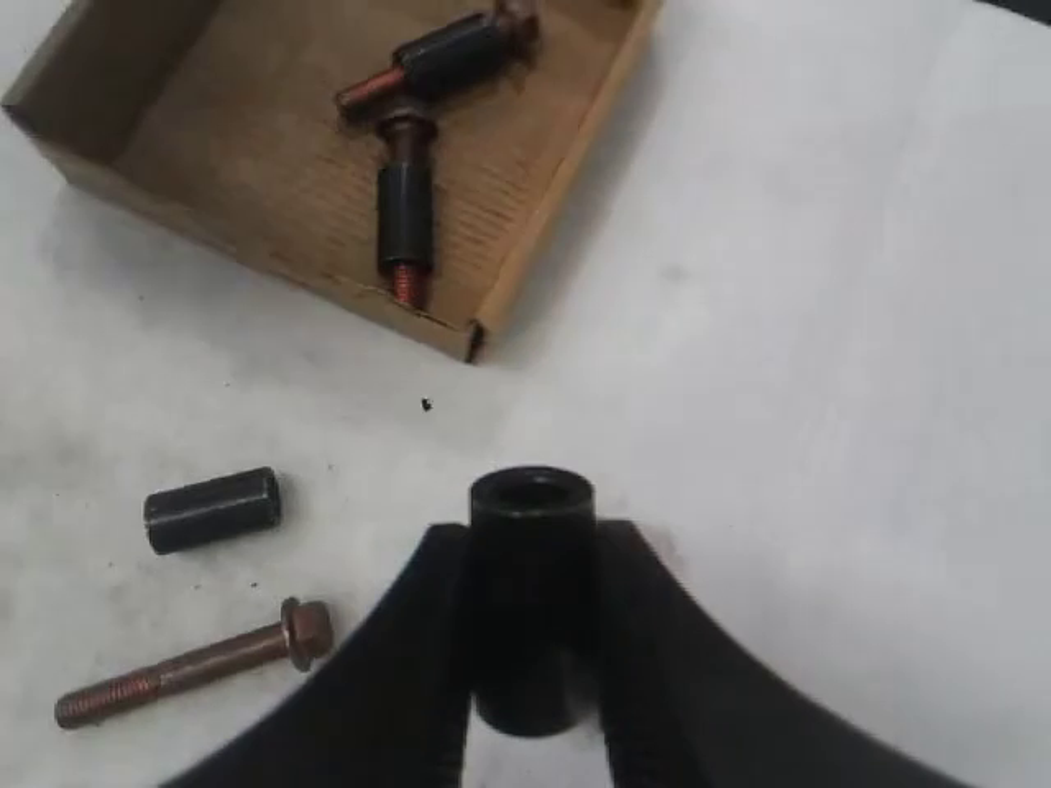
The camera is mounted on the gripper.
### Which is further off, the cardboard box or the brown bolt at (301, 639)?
the cardboard box

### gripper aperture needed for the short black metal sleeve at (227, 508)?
about 17mm

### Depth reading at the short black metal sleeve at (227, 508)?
about 227mm

